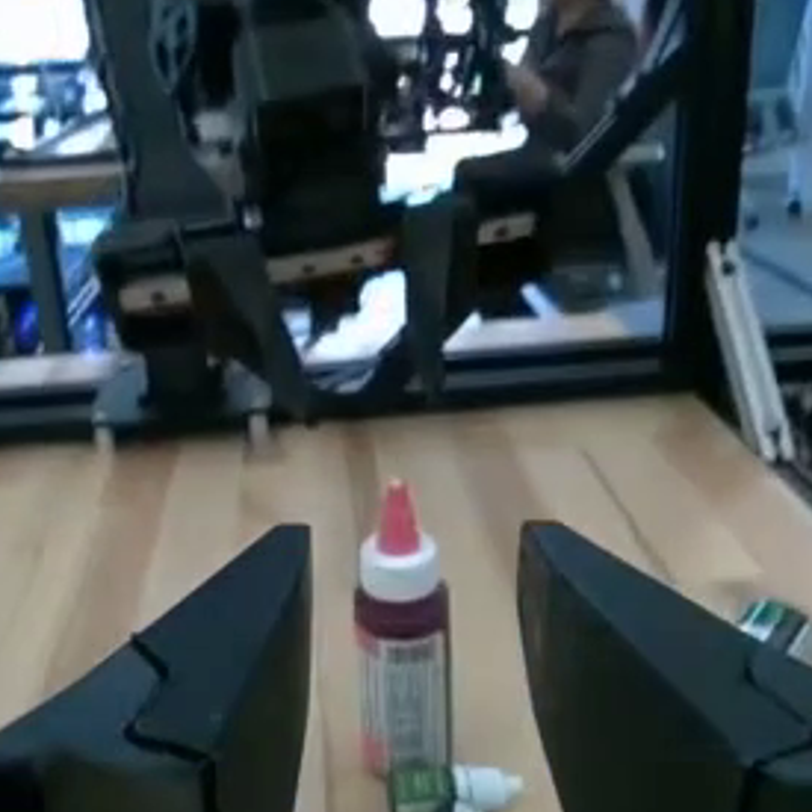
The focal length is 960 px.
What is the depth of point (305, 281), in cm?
38.9
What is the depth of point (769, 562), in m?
0.479
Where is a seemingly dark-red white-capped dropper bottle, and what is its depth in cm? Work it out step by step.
Location: (403, 615)
Edges: (394, 482), (410, 762)
Size in the image = √((410 − 394)² + (762 − 482)²) = 280 px
True size ≈ 10.3 cm
Depth = focal length × true size ÷ size in the image = 960 × 10.3 ÷ 280 = 35.3 cm
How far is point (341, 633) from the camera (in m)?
0.450
